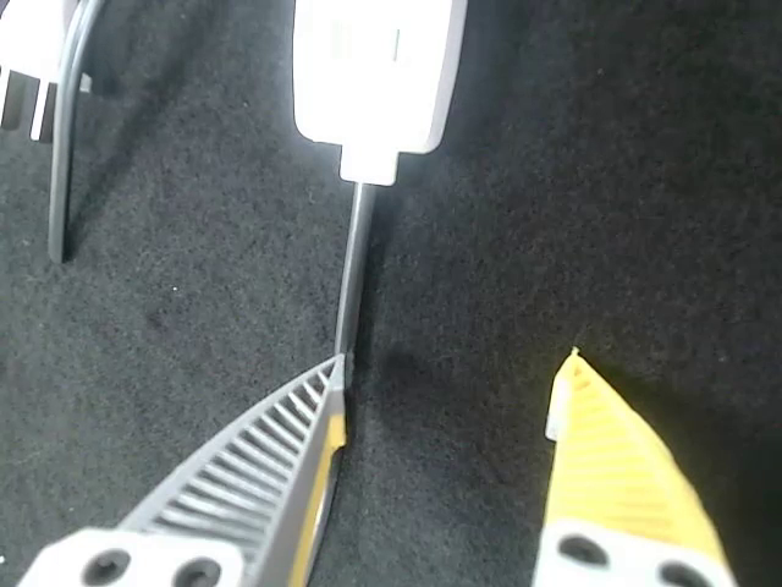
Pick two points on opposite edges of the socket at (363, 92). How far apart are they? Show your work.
True size ≈ 3.1 cm
Endpoints: (293, 92), (451, 92)
Apparent size = 451 - 293 = 158 px
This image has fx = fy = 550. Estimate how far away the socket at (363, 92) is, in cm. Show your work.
Depth = focal length * true size / apparent size = 550 * 3.1 / 158 = 10.8 cm
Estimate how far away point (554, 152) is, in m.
0.114
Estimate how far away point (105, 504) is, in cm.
15.8
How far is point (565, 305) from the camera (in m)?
0.117
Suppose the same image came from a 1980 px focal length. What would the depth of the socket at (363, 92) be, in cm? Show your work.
Depth = focal length * true size / apparent size = 1980 * 3.1 / 158 = 38.8 cm
